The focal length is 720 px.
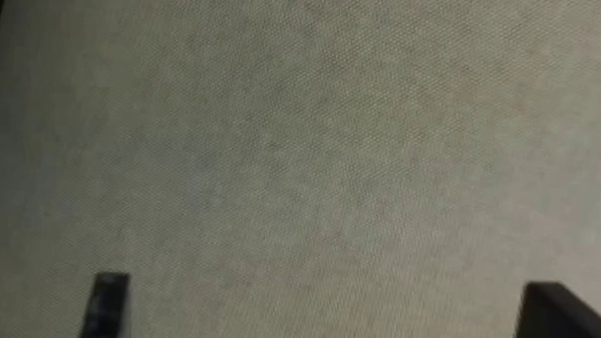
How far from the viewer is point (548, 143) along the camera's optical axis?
0.313m

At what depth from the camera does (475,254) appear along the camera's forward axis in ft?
1.047

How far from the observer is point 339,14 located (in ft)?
1.015

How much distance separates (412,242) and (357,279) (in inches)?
1.10

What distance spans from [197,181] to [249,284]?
5.3 cm

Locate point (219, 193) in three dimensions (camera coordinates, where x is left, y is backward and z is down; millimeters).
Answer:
(37, -329, 11)

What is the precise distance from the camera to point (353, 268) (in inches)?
12.67

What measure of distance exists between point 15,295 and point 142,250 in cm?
8.0

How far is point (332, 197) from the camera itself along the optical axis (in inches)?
12.58

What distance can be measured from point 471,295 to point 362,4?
130 mm

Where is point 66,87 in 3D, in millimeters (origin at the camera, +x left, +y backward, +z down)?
(115, -349, -41)

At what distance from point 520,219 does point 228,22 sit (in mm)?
148

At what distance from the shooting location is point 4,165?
1.194ft

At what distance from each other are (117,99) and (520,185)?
0.594ft

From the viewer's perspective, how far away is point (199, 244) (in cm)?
33.4

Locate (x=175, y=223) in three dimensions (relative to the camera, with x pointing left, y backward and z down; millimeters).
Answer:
(59, -336, 25)

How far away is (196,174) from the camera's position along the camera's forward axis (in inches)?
13.03

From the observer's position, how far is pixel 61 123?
1.150ft
